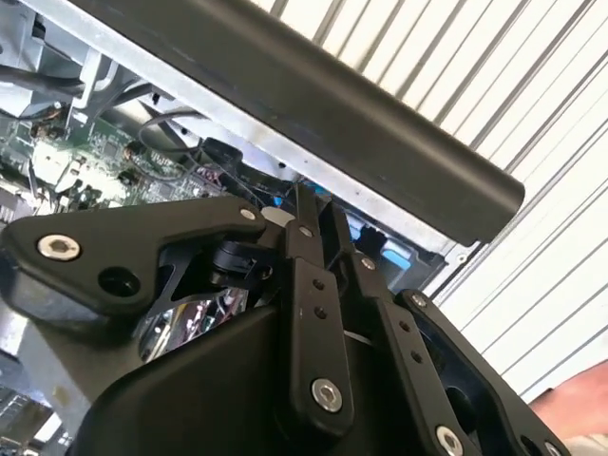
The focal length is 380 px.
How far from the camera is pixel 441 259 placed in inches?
7.60

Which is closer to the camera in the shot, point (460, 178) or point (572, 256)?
point (460, 178)

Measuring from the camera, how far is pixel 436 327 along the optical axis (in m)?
0.109

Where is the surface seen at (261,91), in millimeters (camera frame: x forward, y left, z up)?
(160, 17, 57)

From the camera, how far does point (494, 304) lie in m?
0.381

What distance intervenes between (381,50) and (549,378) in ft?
1.299

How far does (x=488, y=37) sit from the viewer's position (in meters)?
0.281

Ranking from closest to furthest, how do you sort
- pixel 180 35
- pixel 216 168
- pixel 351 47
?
pixel 180 35, pixel 351 47, pixel 216 168

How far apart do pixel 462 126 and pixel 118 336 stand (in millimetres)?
312

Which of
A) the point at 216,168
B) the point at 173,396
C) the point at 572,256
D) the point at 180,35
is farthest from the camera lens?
the point at 572,256

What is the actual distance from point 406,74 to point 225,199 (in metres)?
0.242

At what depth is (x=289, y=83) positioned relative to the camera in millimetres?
158

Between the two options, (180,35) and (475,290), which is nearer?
(180,35)

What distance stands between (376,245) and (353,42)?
17.7 cm

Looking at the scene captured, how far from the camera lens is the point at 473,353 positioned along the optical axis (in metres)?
0.103

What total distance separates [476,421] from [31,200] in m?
0.413

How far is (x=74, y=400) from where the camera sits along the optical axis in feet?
0.199

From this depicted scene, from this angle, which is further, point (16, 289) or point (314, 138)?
point (314, 138)

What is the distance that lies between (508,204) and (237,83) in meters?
0.133

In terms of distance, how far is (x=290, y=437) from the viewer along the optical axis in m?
0.062

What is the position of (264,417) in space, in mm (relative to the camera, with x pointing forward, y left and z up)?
(64, 7, -33)

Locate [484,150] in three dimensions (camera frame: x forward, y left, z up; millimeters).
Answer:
(318, -154, 64)

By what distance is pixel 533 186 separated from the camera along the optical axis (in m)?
0.326
